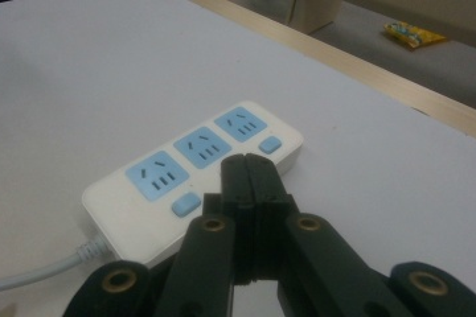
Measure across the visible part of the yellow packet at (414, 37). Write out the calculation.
Physical size ≈ 31.8 cm
Endpoints: (385, 27), (431, 43)
Size in pixels = sqrt((431 - 385)^2 + (43 - 27)^2) = 49 px
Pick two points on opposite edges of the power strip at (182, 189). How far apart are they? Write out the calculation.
Physical size ≈ 16.5 cm
Endpoints: (103, 236), (289, 127)
Size in pixels = sqrt((289 - 103)^2 + (236 - 127)^2) = 216 px
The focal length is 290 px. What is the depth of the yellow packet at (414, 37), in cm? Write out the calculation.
Distance = focal length * physical size / size in pixels = 290 * 31.8 / 49 = 188.2 cm
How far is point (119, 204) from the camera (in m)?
0.186
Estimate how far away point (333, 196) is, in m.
0.237
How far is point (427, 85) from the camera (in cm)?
163.7
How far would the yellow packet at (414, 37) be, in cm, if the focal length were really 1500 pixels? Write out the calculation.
Distance = focal length * physical size / size in pixels = 1500 * 31.8 / 49 = 973.5 cm
